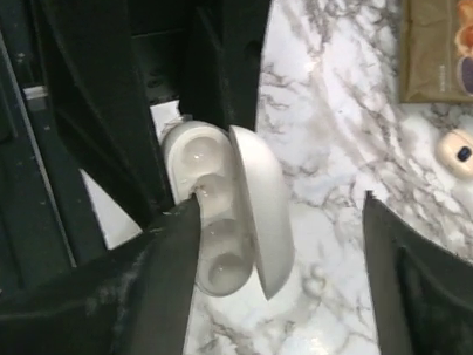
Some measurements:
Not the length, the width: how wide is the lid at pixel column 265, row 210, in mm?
It measures about 17 mm.
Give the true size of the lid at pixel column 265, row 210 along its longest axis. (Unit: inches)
About 2.3 in.
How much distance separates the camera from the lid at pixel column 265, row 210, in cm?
I'd estimate 15.4 cm.
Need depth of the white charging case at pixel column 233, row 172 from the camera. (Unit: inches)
Its depth is about 6.5 in.
